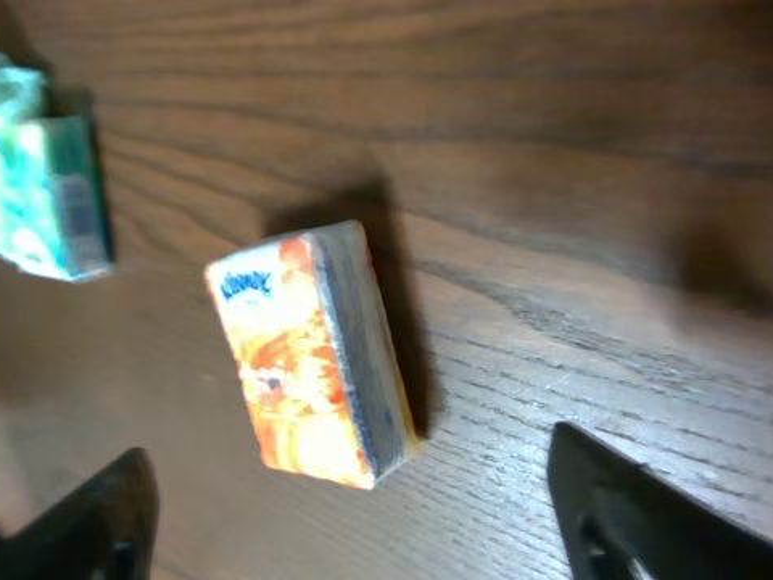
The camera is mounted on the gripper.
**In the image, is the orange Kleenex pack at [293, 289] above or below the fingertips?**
Above.

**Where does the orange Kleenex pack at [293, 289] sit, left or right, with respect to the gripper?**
Left.

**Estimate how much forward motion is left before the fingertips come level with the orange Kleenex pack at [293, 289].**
Around 2.3 inches.

